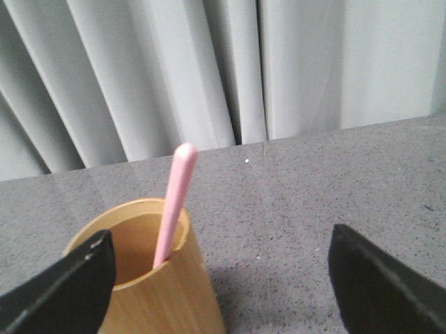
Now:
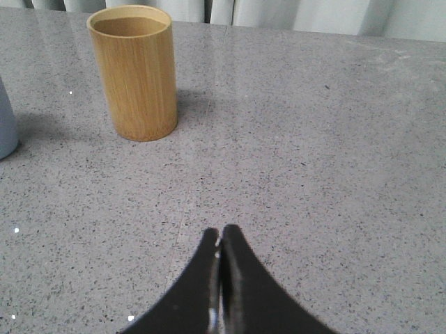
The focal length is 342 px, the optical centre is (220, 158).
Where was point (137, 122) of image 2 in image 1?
out of view
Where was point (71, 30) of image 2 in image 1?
[89, 193]
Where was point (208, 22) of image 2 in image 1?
[239, 143]
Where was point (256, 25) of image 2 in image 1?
[296, 133]
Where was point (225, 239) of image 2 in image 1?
on the gripper
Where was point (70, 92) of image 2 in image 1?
hidden
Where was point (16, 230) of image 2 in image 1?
out of view
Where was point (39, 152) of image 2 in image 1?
out of view
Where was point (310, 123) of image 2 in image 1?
hidden
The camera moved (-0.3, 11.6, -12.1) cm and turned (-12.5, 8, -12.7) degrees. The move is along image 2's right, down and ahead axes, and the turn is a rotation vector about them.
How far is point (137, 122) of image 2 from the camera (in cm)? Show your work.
In image 1: out of view, so can't triangulate
Depth ≈ 37.3 cm
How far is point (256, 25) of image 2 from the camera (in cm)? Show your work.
In image 1: (296, 133)
Lens distortion: small
Corrected for the turn = (296, 133) rotated by (12.5, -8, 12.7) degrees = (261, 70)
Shift in y = 70 - 25 = 45 px
Pixels from centre = 70 - 158 = -88 px
Depth = (focal length * move down - pixels from centre * move ahead) / shift = (342 * 11.6 - (-88) * (-12.1)) / 45 = (3967.2 - 1064.8) / 45 = 2902.4 / 45 = 64.5 cm
